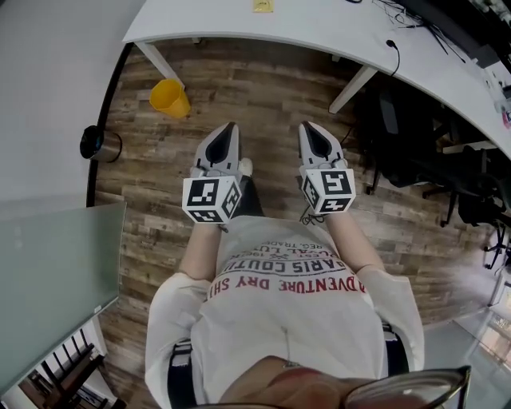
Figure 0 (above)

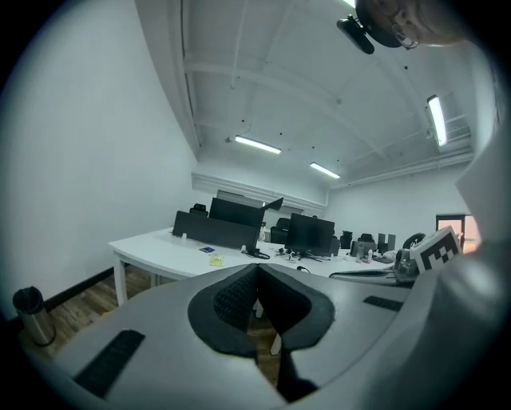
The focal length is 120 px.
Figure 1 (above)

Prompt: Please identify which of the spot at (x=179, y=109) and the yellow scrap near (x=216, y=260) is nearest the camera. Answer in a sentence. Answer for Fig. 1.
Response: Between the spot at (x=179, y=109) and the yellow scrap near (x=216, y=260), the one closer to the camera is the yellow scrap near (x=216, y=260).

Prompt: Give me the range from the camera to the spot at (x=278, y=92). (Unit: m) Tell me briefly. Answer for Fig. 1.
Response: The camera is separated from the spot at (x=278, y=92) by 1.87m.

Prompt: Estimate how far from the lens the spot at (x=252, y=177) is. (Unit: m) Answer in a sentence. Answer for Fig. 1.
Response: The distance from the camera to the spot at (x=252, y=177) is 4.11m.

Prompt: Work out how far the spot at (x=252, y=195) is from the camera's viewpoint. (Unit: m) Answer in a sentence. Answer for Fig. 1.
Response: The distance from the camera to the spot at (x=252, y=195) is 4.21m.

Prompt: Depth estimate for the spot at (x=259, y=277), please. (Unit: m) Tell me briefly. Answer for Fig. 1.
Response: The spot at (x=259, y=277) lies at roughly 0.10m from the camera.

